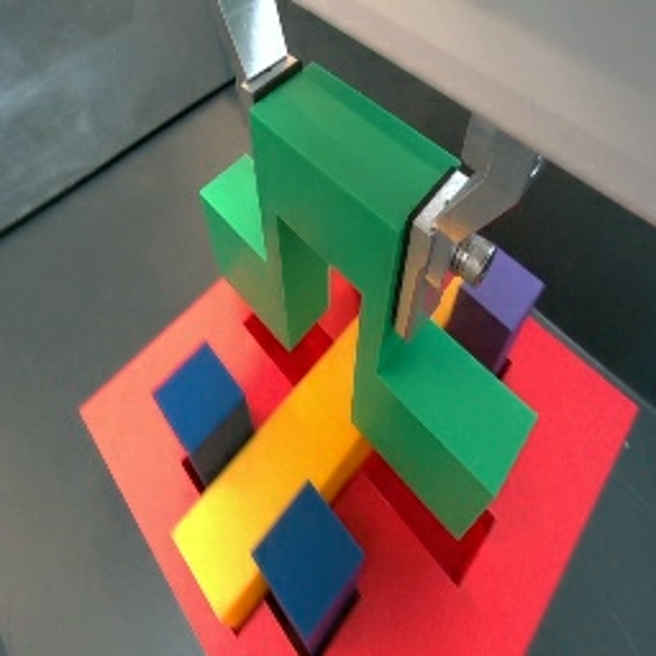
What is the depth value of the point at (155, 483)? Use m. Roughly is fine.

0.21

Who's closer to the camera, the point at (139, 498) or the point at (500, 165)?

point at (500, 165)

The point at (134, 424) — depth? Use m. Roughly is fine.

0.23

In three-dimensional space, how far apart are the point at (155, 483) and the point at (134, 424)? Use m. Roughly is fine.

0.03

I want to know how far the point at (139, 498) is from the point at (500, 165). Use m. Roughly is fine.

0.21

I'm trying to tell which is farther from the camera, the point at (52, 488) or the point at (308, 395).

point at (52, 488)

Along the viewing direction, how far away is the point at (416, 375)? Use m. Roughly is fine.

0.15

